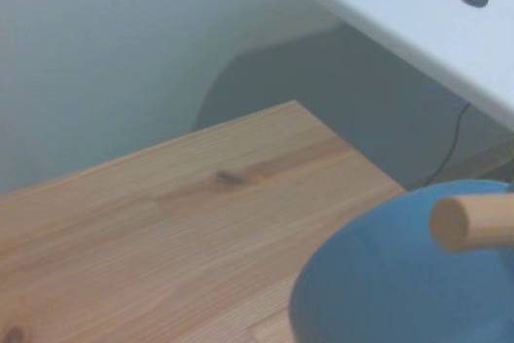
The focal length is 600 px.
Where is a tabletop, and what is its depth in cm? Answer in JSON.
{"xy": [105, 250], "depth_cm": 40.0}
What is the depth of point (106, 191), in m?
0.44
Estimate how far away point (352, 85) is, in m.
1.13
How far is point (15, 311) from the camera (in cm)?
35.9
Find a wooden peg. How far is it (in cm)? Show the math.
Pixel: (471, 222)
Opposite edges: (470, 195), (473, 248)
Size in pixels = √((473 − 470)² + (248 − 195)²) = 53 px
True size ≈ 1.0 cm
Depth = focal length × true size ÷ size in pixels = 600 × 1.0 ÷ 53 = 11.3 cm
